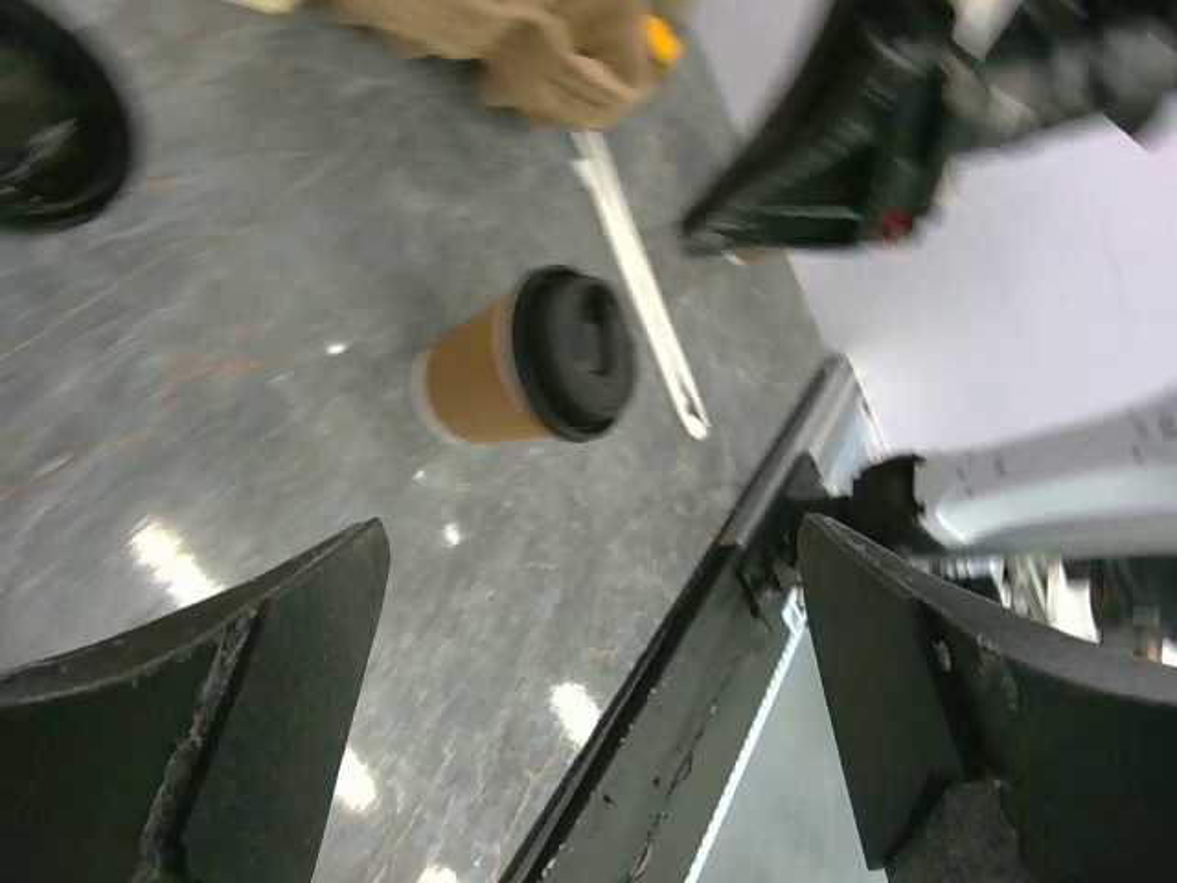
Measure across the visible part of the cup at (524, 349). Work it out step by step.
Real size ≈ 7.7 cm
Opposite edges: (524, 282), (524, 438)
Size in pixels = 438 − 282 = 156 px
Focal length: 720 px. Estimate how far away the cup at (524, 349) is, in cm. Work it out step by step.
Depth = focal length × real size / size in pixels = 720 × 7.7 / 156 = 35.5 cm
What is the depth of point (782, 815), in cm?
60.7
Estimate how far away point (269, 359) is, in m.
0.342
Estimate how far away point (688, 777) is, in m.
0.521
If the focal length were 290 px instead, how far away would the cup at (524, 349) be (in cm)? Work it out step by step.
Depth = focal length × real size / size in pixels = 290 × 7.7 / 156 = 14.3 cm
